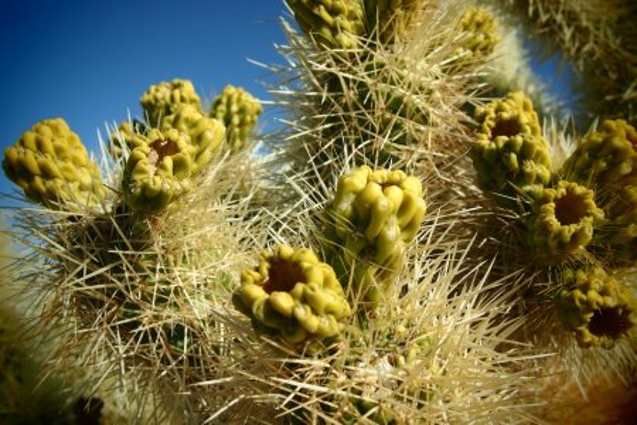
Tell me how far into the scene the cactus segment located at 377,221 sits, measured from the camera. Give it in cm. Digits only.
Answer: 22.6
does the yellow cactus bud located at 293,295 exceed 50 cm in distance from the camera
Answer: No.
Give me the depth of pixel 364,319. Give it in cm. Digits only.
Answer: 24.1
